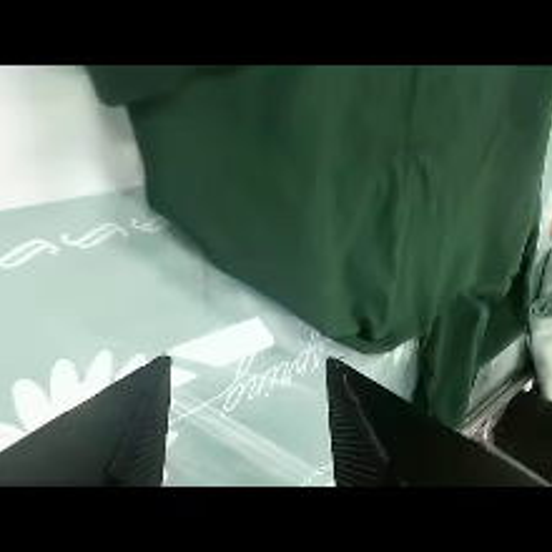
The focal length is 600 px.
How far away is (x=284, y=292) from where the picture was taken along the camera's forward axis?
35.3 centimetres

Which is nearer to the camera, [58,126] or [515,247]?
[58,126]

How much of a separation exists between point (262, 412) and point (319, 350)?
2.47 inches

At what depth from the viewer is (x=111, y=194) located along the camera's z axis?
0.268 meters

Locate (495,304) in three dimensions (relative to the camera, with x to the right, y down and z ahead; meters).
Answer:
(0.216, 0.028, 0.599)

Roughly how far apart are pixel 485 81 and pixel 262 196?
26.3 centimetres

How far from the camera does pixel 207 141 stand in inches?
11.20

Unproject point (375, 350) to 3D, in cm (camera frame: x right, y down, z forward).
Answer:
(7.2, 5.4, 44.0)

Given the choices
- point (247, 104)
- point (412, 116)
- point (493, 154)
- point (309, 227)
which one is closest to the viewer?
point (247, 104)

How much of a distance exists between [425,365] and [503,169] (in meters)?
0.195

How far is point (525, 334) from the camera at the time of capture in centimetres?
74.1

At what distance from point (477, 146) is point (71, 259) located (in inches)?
14.47

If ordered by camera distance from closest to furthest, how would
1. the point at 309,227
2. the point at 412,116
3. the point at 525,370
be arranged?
the point at 309,227
the point at 412,116
the point at 525,370

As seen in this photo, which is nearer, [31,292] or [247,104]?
[31,292]

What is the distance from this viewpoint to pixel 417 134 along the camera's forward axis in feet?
1.397

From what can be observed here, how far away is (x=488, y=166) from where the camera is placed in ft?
1.769

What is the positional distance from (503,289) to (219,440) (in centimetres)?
36.0

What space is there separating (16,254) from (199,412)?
0.149 meters

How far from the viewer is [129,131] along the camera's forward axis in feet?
0.877

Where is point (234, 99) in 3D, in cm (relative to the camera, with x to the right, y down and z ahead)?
(-2.0, -8.5, 28.9)

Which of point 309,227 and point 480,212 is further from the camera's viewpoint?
point 480,212

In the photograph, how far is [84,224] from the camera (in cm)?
26.2

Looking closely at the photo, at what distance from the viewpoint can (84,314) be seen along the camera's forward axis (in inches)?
10.73
